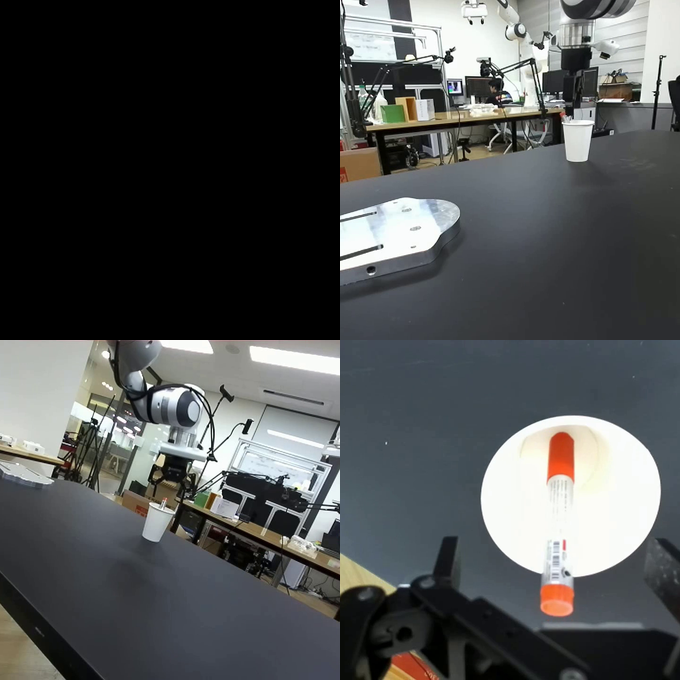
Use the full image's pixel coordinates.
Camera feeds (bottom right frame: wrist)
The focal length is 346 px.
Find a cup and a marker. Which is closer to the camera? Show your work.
Cup: pixel (611, 519), depth ≈ 20.8 cm
Marker: pixel (557, 562), depth ≈ 18.2 cm
Compare the depths: 18.2 < 20.8
Closer to the camera: marker
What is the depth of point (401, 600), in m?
0.114
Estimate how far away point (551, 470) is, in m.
0.229
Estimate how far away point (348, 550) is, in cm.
34.5
